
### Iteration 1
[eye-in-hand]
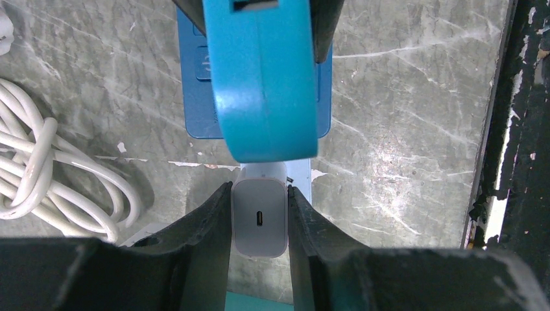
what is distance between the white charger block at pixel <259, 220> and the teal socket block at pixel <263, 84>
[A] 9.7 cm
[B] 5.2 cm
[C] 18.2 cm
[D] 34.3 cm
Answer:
A

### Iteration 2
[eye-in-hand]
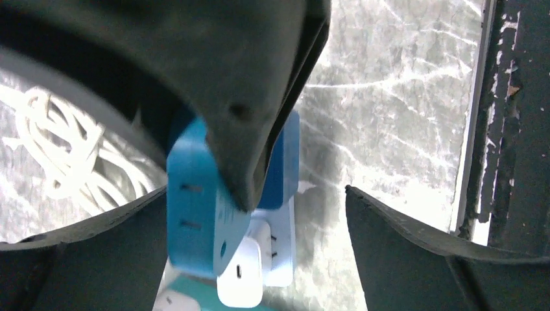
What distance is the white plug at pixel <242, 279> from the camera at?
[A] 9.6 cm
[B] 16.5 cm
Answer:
B
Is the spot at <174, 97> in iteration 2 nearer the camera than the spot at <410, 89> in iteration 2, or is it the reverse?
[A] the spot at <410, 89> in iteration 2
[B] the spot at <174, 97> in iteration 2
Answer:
B
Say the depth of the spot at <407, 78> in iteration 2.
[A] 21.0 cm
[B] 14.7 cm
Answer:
A
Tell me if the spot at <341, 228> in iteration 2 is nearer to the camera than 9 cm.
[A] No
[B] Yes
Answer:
A
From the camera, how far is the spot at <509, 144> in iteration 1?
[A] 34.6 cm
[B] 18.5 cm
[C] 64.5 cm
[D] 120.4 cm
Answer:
B
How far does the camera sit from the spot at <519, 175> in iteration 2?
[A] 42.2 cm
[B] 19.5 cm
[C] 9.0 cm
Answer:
B
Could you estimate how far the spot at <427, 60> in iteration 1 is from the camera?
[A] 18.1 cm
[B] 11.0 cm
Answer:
A
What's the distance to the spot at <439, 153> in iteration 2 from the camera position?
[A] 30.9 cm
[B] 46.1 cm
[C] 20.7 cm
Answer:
C
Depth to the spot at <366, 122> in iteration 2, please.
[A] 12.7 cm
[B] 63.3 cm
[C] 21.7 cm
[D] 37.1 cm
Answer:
C
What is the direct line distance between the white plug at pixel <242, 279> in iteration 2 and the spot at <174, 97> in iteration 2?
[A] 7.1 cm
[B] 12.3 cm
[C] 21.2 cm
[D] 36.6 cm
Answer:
B
